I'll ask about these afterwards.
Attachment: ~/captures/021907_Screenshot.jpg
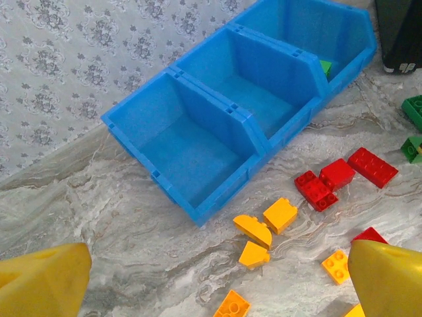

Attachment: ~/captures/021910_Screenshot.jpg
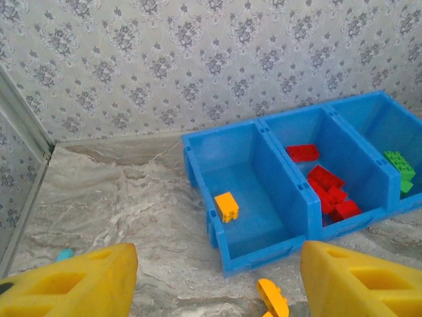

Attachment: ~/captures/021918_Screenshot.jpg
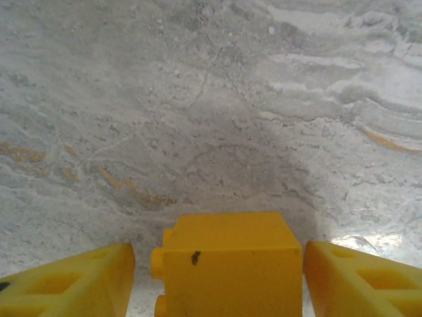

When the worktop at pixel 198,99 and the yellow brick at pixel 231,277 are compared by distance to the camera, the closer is the yellow brick.
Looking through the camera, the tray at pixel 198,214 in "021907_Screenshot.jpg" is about 0.367 meters away.
